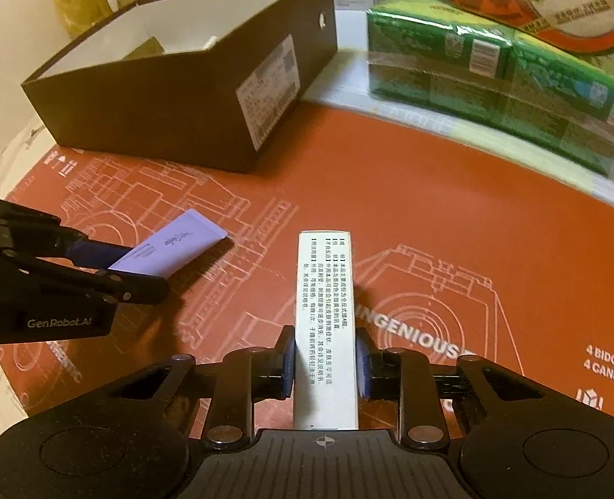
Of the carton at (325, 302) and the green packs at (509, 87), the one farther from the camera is the green packs.
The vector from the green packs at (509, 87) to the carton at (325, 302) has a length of 0.25 meters.
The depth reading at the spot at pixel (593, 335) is 0.16 meters.
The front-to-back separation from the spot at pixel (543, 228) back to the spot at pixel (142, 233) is 0.05 meters.
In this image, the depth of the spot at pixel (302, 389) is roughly 0.12 meters.
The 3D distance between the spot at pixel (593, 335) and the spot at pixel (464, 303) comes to 0.10 meters.
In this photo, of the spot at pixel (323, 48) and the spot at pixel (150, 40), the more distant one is the spot at pixel (150, 40).
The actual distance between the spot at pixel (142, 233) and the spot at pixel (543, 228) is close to 0.32 meters.
